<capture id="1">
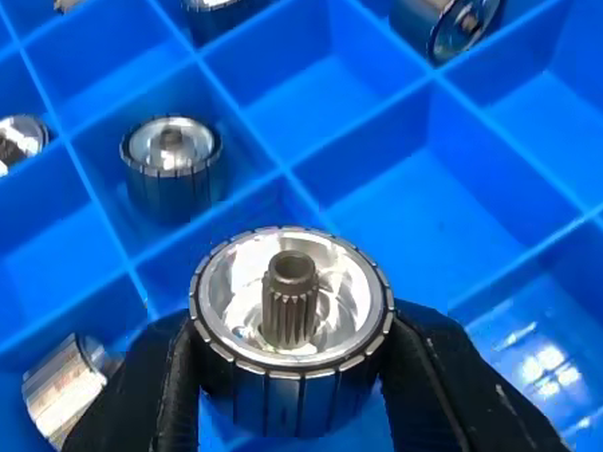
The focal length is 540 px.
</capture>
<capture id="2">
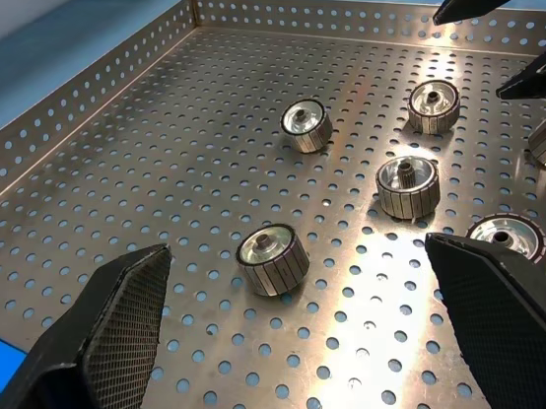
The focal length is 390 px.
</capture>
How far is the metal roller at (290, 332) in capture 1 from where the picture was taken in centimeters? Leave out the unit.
9.2
